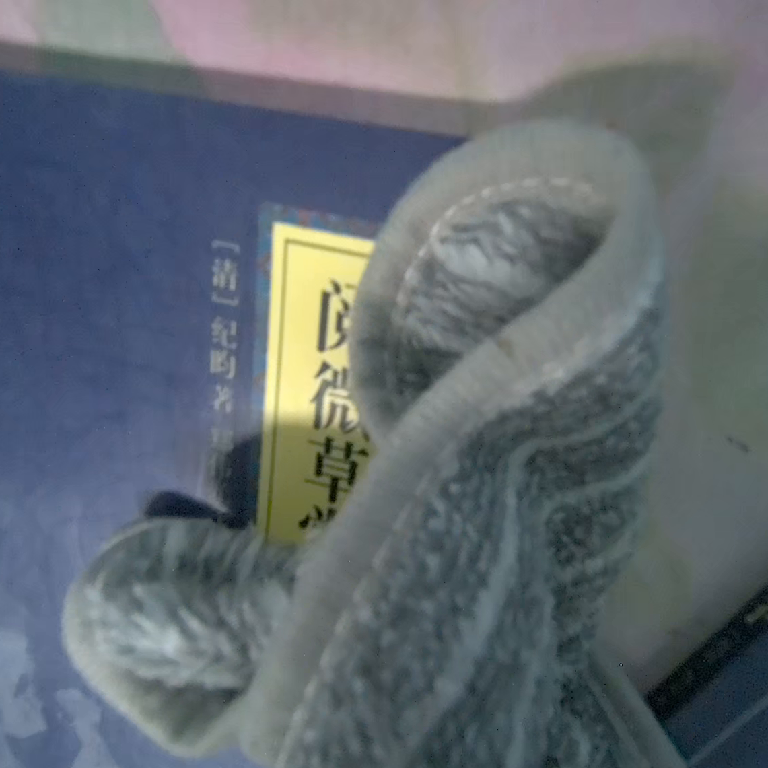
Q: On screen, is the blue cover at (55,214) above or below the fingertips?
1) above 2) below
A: 1) above
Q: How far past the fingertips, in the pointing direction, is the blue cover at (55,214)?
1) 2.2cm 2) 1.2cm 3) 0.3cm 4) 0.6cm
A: 1) 2.2cm
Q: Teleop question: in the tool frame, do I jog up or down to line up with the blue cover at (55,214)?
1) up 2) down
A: 1) up
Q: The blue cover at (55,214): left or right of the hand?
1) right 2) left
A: 2) left
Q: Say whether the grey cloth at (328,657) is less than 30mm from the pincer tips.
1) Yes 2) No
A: 2) No
